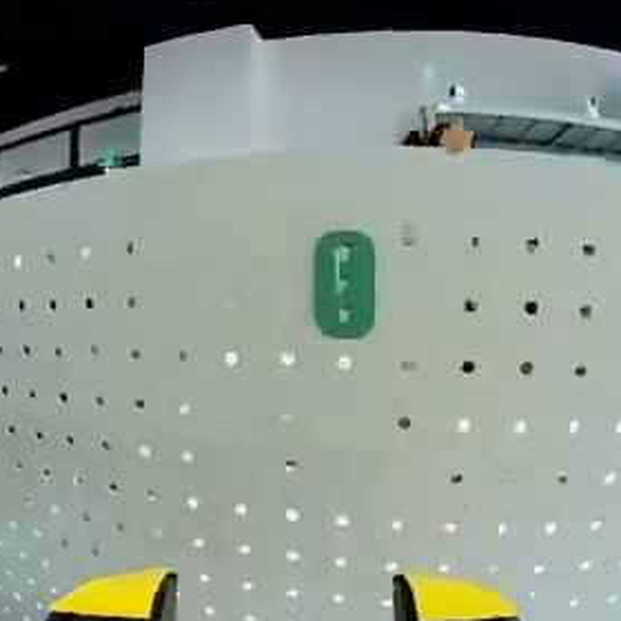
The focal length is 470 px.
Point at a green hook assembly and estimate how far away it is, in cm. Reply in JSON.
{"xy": [344, 284], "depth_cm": 18.8}
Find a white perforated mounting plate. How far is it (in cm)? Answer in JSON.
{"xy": [606, 455], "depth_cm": 17.1}
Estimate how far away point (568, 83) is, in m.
2.069
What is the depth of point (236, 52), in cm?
236.6
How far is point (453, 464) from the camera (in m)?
0.192
